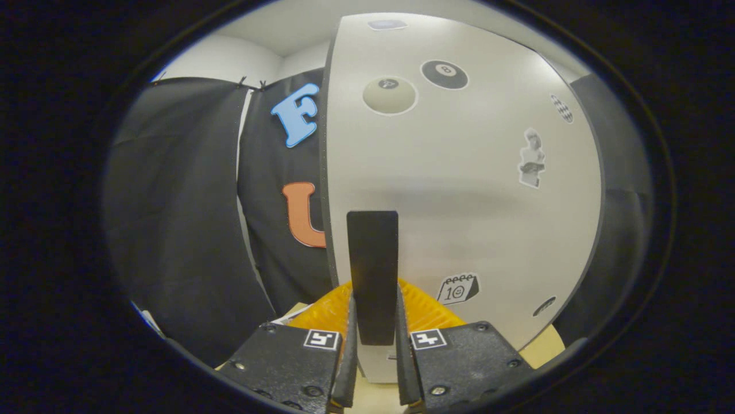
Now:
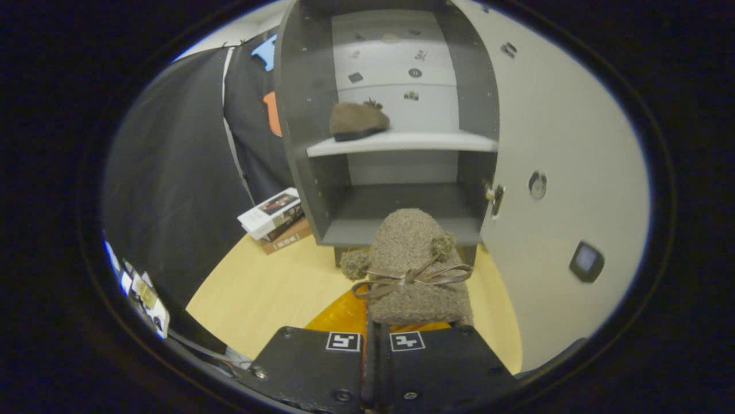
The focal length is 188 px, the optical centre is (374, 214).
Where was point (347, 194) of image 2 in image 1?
hidden
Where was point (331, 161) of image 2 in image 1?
hidden
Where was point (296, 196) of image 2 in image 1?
hidden
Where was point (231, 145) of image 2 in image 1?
[245, 232]
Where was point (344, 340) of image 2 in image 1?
on the gripper
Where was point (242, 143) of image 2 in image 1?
[258, 236]
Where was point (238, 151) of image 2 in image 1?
[252, 242]
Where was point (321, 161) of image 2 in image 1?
hidden
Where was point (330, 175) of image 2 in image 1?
hidden
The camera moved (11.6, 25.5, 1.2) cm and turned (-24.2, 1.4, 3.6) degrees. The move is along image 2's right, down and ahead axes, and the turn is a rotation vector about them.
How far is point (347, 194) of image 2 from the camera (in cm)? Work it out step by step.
Same point in image 1: hidden, so can't triangulate
Depth ≈ 54.5 cm
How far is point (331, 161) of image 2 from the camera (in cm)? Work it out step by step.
Same point in image 1: hidden, so can't triangulate
Depth ≈ 42.6 cm
